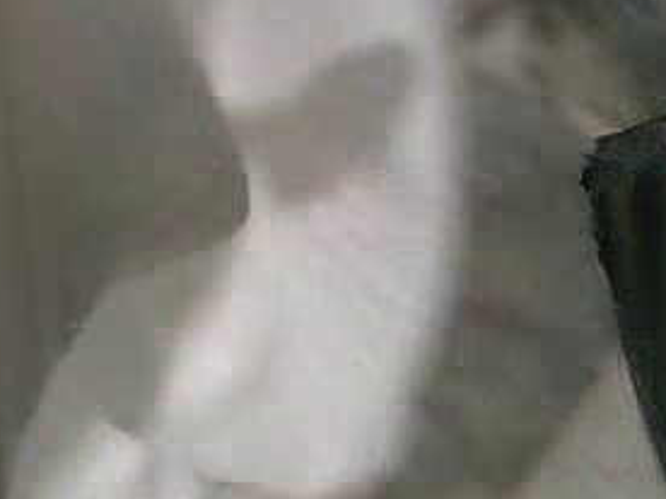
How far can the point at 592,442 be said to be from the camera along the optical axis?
89.2 centimetres

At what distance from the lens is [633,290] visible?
97mm

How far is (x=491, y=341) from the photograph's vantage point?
0.901 metres

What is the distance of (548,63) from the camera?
954 millimetres

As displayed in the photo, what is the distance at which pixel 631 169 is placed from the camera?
0.320ft

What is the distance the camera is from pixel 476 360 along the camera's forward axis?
89.3 cm

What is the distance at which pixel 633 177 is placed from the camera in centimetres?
9.6
